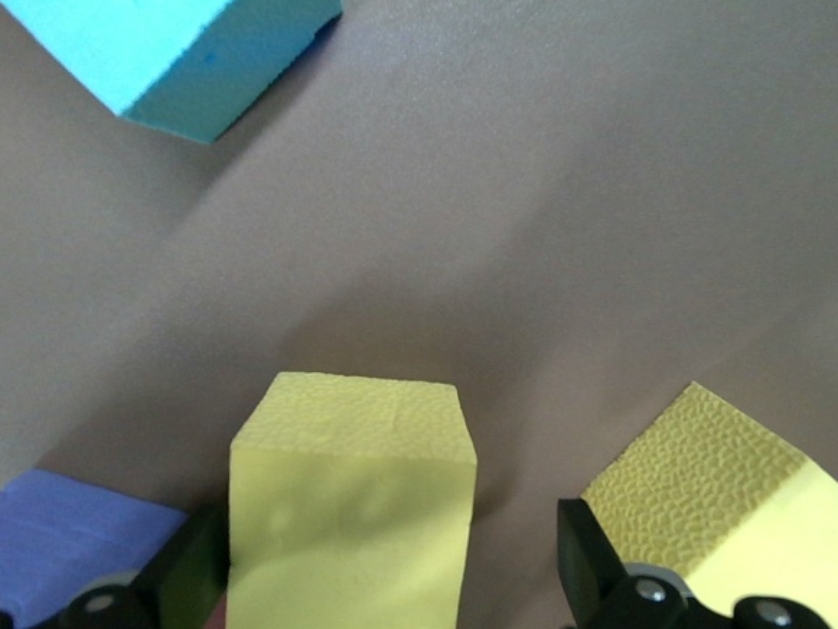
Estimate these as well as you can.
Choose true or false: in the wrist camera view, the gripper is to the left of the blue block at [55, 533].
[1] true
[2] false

2

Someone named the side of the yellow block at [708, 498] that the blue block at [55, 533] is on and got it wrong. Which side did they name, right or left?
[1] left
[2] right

2

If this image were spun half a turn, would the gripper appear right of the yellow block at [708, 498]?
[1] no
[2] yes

2

